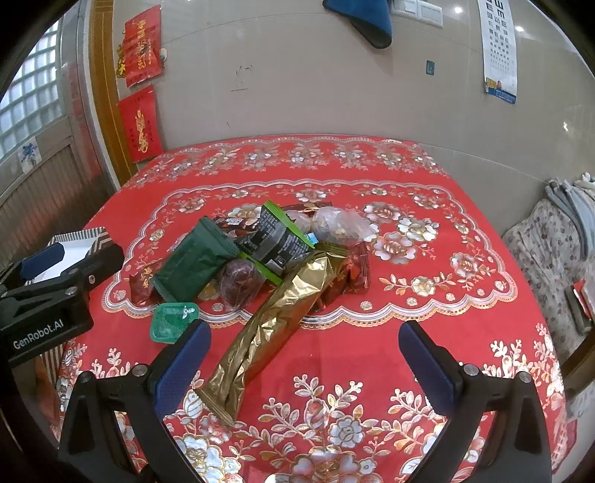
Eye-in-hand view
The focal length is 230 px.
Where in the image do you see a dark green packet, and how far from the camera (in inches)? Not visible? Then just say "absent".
<195, 260>, 8.1 inches
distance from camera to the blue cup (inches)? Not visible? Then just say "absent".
absent
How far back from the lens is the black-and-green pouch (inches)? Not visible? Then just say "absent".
Close to 7.7 inches.
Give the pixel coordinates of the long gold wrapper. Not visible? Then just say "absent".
<275, 319>
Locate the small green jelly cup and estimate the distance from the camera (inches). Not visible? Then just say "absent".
<171, 321>, 7.3 inches
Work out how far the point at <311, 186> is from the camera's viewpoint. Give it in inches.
15.1 inches or so.
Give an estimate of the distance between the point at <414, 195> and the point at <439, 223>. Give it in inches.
The distance is about 3.3 inches.
